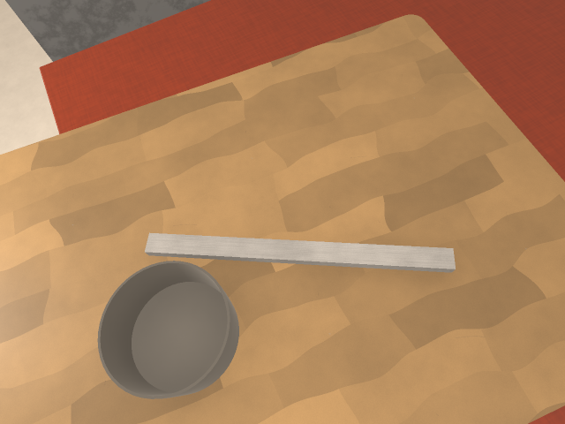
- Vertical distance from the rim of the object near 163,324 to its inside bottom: 5.0 cm
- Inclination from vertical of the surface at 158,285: 3°
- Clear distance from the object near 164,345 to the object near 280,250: 2.1 cm
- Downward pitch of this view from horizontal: 64°
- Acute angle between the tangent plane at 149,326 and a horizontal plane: 0°
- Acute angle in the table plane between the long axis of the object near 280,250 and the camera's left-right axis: 5°
